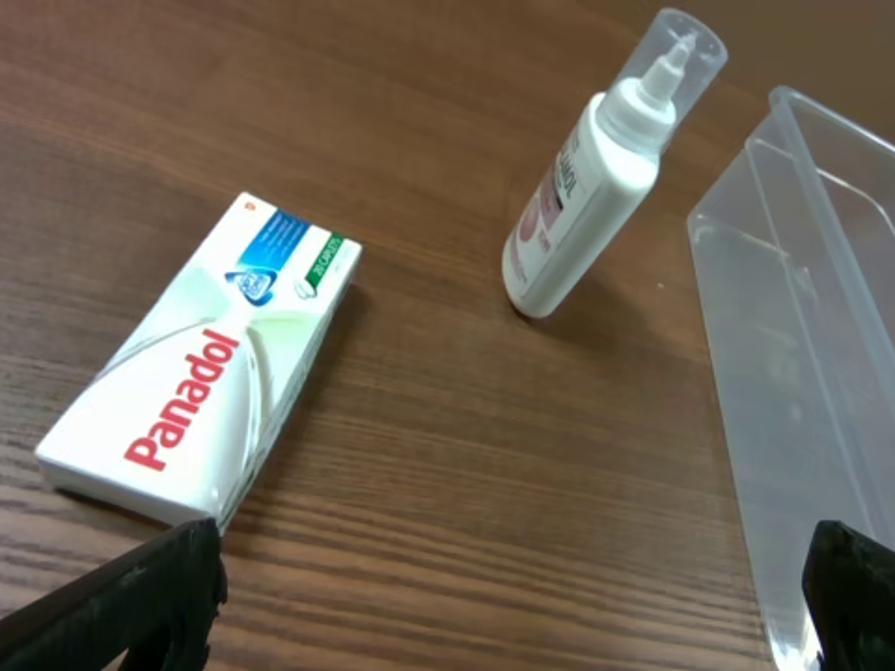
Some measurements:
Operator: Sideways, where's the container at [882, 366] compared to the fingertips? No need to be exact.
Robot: Right: 14 centimeters
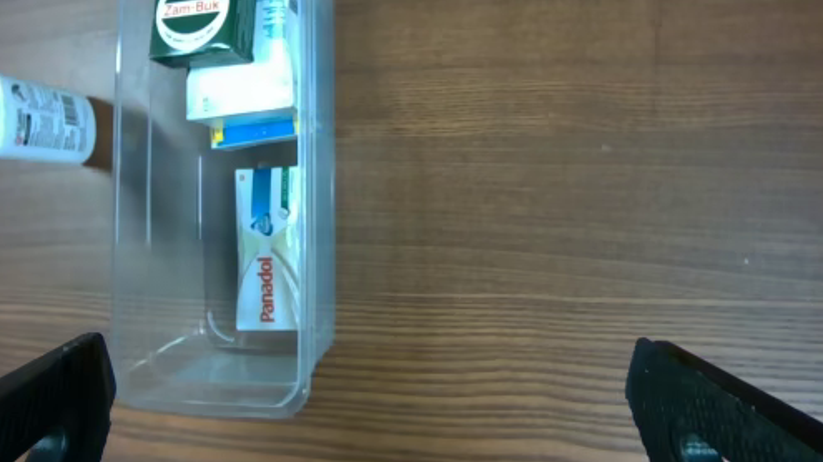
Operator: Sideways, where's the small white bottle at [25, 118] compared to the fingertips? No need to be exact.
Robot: Left: 26 centimeters
